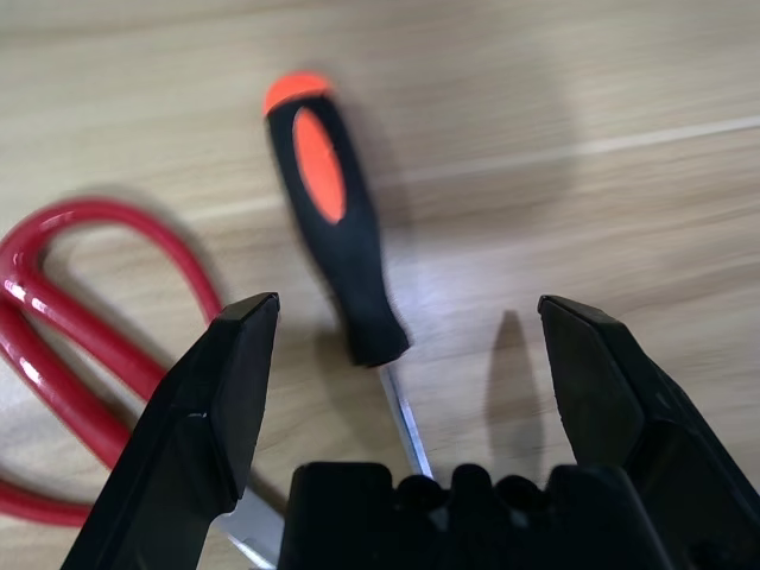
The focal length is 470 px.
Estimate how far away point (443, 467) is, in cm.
13.6
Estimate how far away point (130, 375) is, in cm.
13.4
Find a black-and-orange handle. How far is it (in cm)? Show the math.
Pixel: (321, 171)
Edges: (288, 75), (384, 362)
Apparent size = √((384 - 288)² + (362 - 75)²) = 303 px
Actual size ≈ 8.7 cm
Depth = focal length · actual size / apparent size = 470 · 8.7 / 303 = 13.5 cm
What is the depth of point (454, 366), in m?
0.141
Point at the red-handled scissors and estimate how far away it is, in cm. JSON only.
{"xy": [27, 291], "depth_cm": 13.7}
